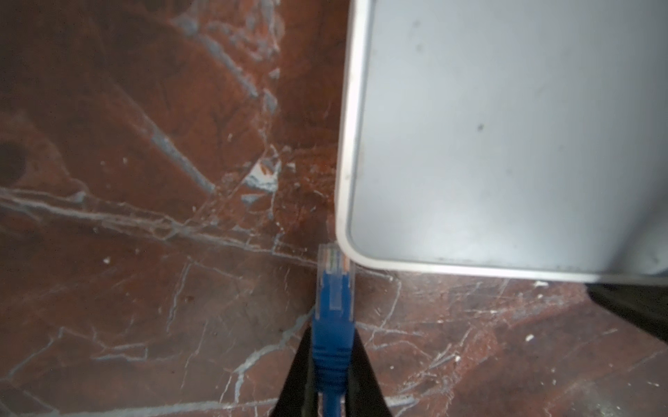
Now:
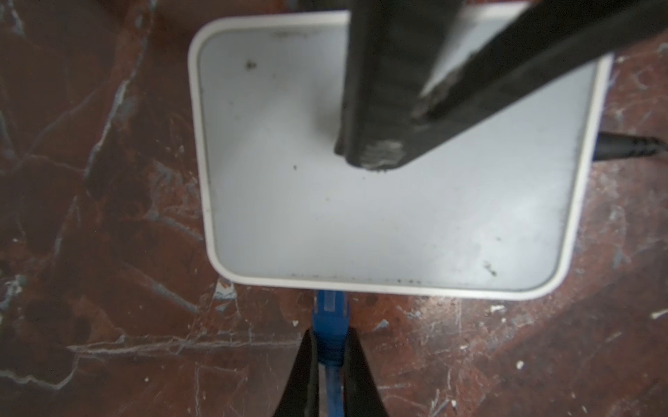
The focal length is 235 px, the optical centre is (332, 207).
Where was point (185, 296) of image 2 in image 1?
[201, 166]
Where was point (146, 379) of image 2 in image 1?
[106, 261]
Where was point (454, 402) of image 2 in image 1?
[458, 358]
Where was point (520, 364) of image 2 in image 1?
[529, 337]
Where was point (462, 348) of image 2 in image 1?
[492, 313]
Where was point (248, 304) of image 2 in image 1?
[287, 205]
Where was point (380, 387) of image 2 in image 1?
[397, 331]
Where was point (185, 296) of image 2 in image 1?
[201, 167]
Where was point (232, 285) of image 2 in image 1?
[276, 173]
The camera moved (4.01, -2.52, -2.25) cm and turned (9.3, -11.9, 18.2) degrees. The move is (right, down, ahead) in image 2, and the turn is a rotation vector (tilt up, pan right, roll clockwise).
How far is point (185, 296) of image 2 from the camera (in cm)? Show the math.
In image 1: (201, 166)
Lens distortion: small
Without the rotation = (201, 166) rotated by (-9.3, 11.9, -18.2) degrees = (259, 238)
Disparity in x = 259 - 185 = 74 px
Pixels from centre = 259 - 332 = -73 px
Depth = (focal length × move right - pixels from centre × move ahead) / disparity = (235 × 4.01 - (-73) × (-2.25)) / 74 = (942.35 - 164.25) / 74 = 778.1 / 74 = 10.5 cm
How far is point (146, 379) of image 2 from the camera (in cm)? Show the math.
In image 1: (106, 261)
Lens distortion: small, but non-square pixels can throw off triangulation
Depth ≈ 11.5 cm
